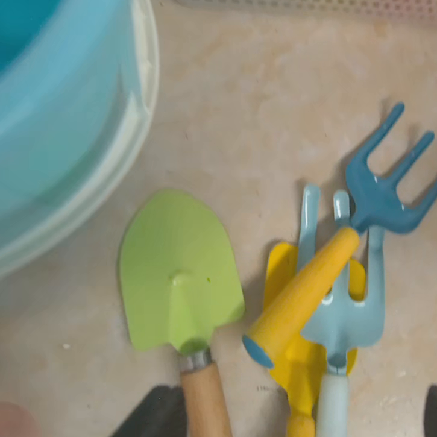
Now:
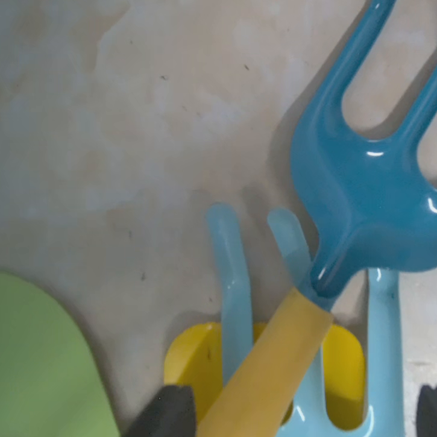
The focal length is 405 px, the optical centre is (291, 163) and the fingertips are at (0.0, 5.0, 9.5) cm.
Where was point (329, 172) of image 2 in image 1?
[360, 186]
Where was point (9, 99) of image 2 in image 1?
[211, 115]
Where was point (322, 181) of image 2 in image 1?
[357, 188]
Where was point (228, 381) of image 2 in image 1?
[300, 270]
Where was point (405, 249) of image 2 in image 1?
[390, 224]
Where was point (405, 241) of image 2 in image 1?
[390, 222]
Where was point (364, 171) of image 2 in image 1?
[374, 190]
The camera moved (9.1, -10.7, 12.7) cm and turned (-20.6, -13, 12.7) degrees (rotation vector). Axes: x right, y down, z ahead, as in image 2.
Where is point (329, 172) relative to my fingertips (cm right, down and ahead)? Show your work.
Same point in image 1: (360, 186)
Lens distortion: small
Corrected for the turn = (360, 186) rotated by (20.6, 13, -12.7) degrees = (454, 4)
Shift in y = 4 - 172 = -168 px
Pixels from centre = 4 - 163 = -159 px
Depth = (focal length * move down - pixels from centre * move ahead) / shift = (405 * (-10.7) - (-159) * 12.7) / (-168) = (-4333.5 - (-2019.3)) / (-168) = -2314.2 / (-168) = 13.8 cm
Right of the camera = (x - centre x) * depth / focal length = (329 - 291) * 13.8 / 405 = 1.3 cm
Down from the camera = (y - centre y) * depth / focal length = (172 - 163) * 13.8 / 405 = 0.3 cm
From the fingertips = (right, down, depth) - fingertips = (1.3, 0.3, 13.8) - (0.0, 5.0, 9.5) = (1.3, -4.7, 4.3) cm
Is that point where the fingertips would close? no
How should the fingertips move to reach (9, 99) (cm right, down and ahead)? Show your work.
Same point in image 1: (211, 115)
Lens distortion: small
Corrected for the turn = (211, 115) rotated by (20.6, 13, -12.7) degrees = (274, -32)
Shift in x = 274 - 9 = 265 px
Pixels from centre = 274 - 291 = -17 px
Depth = (focal length * move right - pixels from centre * move ahead) / shift = (405 * 9.1 - (-17) * 12.7) / 265 = (3685.5 - (-215.9)) / 265 = 3901.4 / 265 = 14.7 cm
Right of the camera = (x - centre x) * depth / focal length = (9 - 291) * 14.7 / 405 = -10.2 cm
Down from the camera = (y - centre y) * depth / focal length = (99 - 163) * 14.7 / 405 = -2.3 cm
From the fingertips = (right, down, depth) - fingertips = (-10.2, -2.3, 14.7) - (0.0, 5.0, 9.5) = (-10.2, -7.3, 5.2) cm
Is that point where the fingertips would close? no
